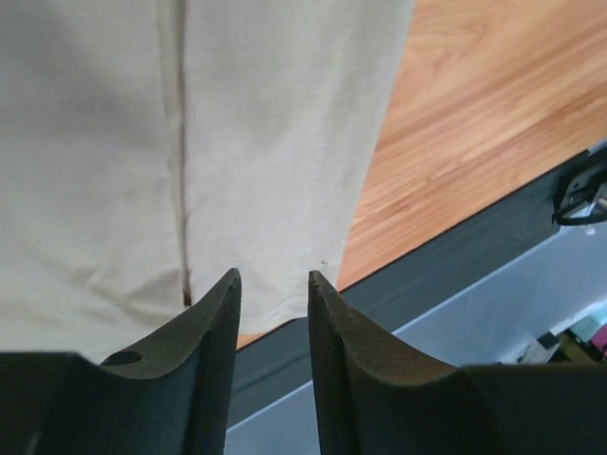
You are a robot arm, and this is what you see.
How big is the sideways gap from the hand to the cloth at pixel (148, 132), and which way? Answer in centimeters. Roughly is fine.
5 cm left.
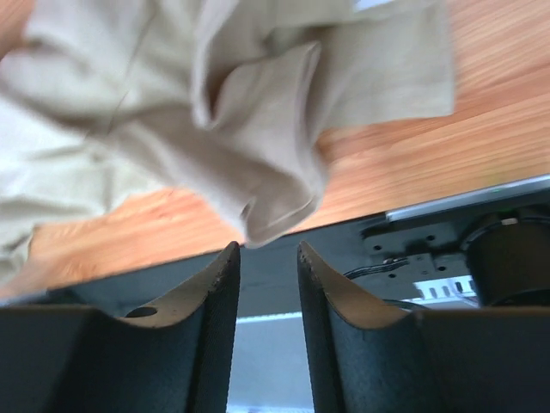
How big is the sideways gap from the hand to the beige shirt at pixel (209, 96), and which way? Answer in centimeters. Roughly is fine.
3 cm left.
